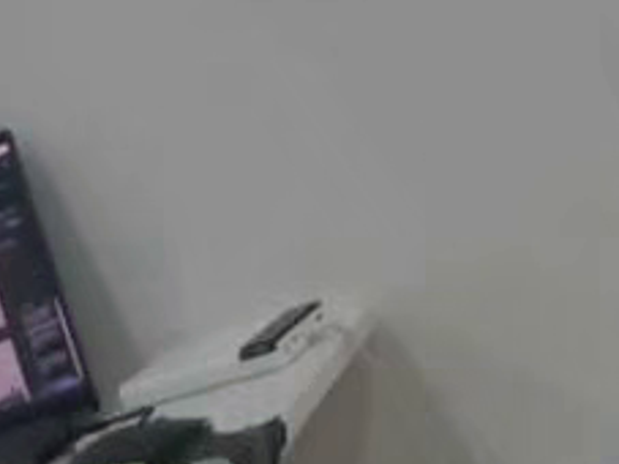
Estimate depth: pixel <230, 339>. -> 736 mm
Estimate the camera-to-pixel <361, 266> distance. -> 716 mm
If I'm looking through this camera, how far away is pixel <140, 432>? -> 530 mm
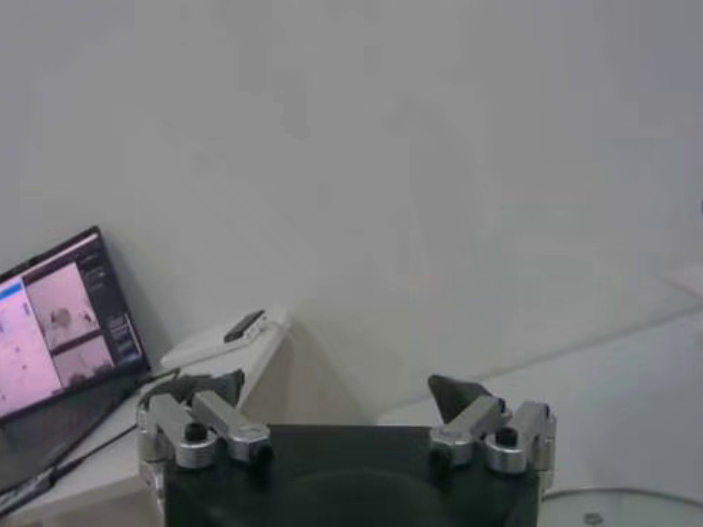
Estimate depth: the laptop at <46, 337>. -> 757 mm
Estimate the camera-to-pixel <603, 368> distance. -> 606 mm
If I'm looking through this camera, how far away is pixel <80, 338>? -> 743 mm
